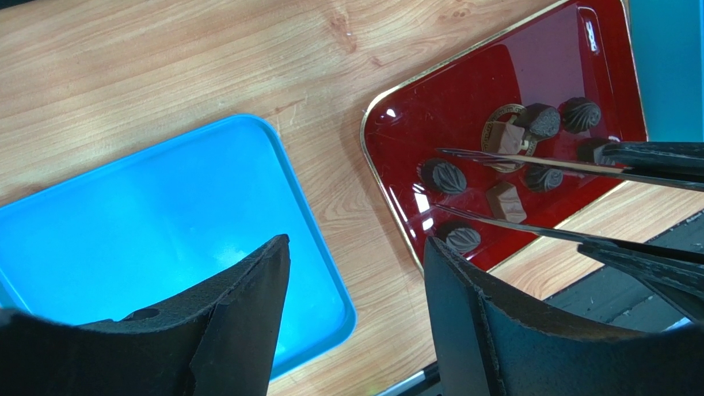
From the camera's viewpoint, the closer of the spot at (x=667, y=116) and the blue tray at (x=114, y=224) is the blue tray at (x=114, y=224).
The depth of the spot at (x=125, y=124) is 0.226m.
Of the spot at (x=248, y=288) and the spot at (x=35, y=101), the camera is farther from the spot at (x=35, y=101).
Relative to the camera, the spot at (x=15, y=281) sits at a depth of 0.226m.
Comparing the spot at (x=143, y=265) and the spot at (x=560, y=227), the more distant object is the spot at (x=560, y=227).
